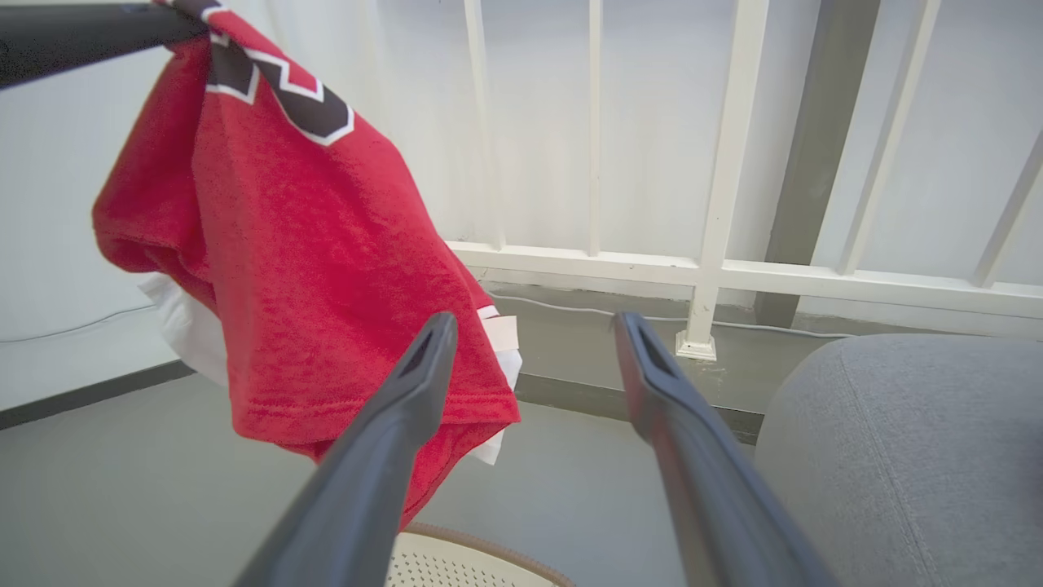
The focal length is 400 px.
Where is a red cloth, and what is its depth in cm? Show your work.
Pixel: (258, 200)
Edges: (218, 316), (409, 173)
Apparent size = √((409 - 218)² + (316 - 173)²) = 239 px
Real size ≈ 10.8 cm
Depth = focal length · real size / apparent size = 400 · 10.8 / 239 = 18.1 cm
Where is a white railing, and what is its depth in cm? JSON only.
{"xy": [845, 288], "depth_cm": 64.0}
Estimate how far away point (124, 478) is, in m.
0.714
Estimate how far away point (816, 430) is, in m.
0.363
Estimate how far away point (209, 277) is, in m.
0.188
